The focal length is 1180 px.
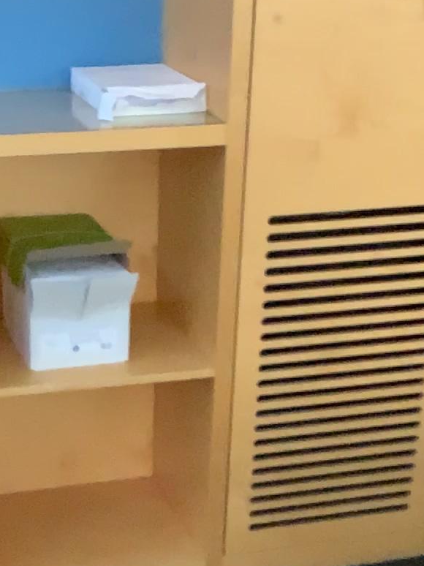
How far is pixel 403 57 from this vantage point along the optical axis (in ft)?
8.05

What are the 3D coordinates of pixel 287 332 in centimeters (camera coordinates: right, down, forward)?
(17, 11, 259)

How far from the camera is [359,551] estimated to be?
9.21 feet

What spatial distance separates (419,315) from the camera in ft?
8.77

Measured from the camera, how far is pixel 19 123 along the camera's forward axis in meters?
2.53

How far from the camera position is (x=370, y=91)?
2453mm

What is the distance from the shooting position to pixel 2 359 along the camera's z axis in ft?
8.59

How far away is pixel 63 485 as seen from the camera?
2.96 m

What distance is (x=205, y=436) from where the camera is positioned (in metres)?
2.67

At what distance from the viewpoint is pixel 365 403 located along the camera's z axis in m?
2.70
